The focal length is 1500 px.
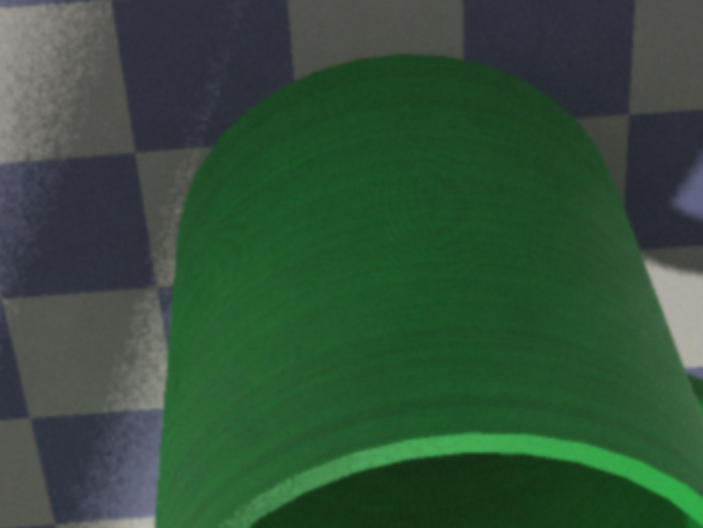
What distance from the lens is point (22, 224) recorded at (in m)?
0.284

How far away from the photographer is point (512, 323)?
20.3 centimetres

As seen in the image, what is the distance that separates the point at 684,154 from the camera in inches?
11.16

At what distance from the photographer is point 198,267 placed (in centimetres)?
24.9

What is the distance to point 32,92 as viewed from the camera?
269mm

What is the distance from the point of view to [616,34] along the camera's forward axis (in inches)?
10.58

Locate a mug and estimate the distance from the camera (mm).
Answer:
[453,329], 200 mm
